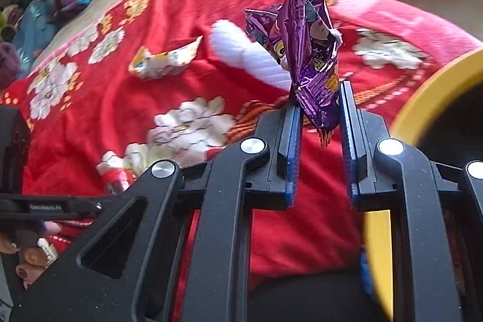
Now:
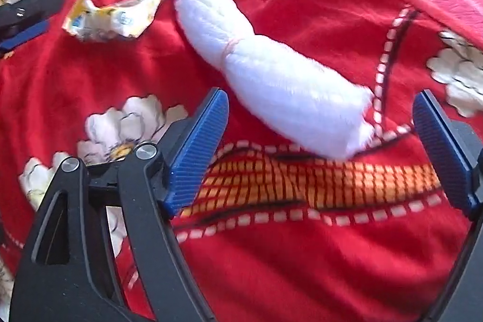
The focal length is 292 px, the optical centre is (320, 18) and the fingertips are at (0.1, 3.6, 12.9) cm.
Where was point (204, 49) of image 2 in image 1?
[230, 58]
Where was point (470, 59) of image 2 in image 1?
[377, 39]
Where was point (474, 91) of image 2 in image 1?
[381, 55]
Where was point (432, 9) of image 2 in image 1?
[354, 20]
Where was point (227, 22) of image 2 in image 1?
[241, 40]
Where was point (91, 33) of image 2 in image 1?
[151, 71]
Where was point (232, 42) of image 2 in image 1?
[246, 47]
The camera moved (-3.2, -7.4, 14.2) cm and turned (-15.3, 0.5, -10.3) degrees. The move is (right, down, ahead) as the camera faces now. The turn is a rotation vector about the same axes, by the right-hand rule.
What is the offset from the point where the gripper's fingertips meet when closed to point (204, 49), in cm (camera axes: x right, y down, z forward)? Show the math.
In image 1: (230, 58)
Lens distortion: small
Without the rotation = (230, 58) rotated by (15.3, -0.5, 10.3) degrees = (228, -37)
Parallax in y = -37 - 49 = -86 px
Pixels from centre = -37 - 18 = -55 px
Depth = (focal length × move down - pixels from centre × move ahead) / parallax = (292 × (-7.4) - (-55) × 14.2) / (-86) = (-2160.8 - (-781)) / (-86) = -1379.8 / (-86) = 16.0 cm
Right of the camera ≈ -6.8 cm
Down from the camera ≈ 1.8 cm
From the fingertips = (right, down, depth) - fingertips = (-6.8, 1.8, 16.0) - (0.1, 3.6, 12.9) = (-6.9, -1.8, 3.1) cm
Between the fingers? no
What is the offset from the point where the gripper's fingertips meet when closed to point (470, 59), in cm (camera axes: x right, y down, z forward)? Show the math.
In image 1: (377, 39)
Lens distortion: too large to triangulate
Depth by eye ≈ 16.3 cm
Right of the camera ≈ 9.3 cm
Down from the camera ≈ 2.5 cm
From the fingertips = (right, down, depth) - fingertips = (9.3, 2.5, 16.3) - (0.1, 3.6, 12.9) = (9.2, -1.1, 3.4) cm
Between the fingers? no
